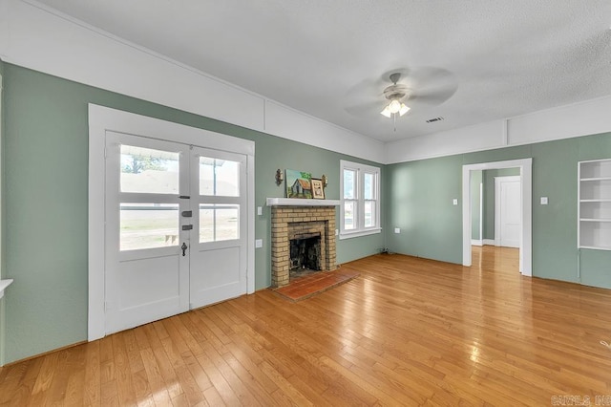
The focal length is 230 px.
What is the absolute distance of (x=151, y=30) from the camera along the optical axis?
231 cm

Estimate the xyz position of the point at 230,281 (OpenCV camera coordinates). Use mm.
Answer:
(-1064, 1105, 3320)

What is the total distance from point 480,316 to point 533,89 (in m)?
3.31

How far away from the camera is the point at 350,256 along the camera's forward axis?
5398 mm

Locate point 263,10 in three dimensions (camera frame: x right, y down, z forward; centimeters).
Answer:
(-36, -169, 205)

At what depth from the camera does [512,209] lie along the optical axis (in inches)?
284

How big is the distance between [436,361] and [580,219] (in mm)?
4133

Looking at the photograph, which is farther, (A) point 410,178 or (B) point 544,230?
(A) point 410,178

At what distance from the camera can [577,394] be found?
64.4 inches

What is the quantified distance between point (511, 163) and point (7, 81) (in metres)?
7.01

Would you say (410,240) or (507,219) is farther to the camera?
(507,219)

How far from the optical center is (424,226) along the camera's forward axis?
5754 millimetres

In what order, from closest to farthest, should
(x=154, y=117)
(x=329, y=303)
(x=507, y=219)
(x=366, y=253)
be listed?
(x=154, y=117) → (x=329, y=303) → (x=366, y=253) → (x=507, y=219)

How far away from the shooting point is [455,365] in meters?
1.94

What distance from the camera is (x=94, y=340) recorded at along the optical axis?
2.29 meters

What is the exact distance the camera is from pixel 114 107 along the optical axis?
2432 mm

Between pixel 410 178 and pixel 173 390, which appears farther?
pixel 410 178

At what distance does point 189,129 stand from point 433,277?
4.65 metres

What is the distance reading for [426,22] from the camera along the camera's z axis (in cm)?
214

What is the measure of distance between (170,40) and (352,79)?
7.11 ft

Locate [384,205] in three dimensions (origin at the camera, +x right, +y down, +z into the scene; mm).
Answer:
(2178, 66, 6469)

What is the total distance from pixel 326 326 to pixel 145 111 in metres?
3.14

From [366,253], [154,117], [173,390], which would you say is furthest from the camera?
[366,253]
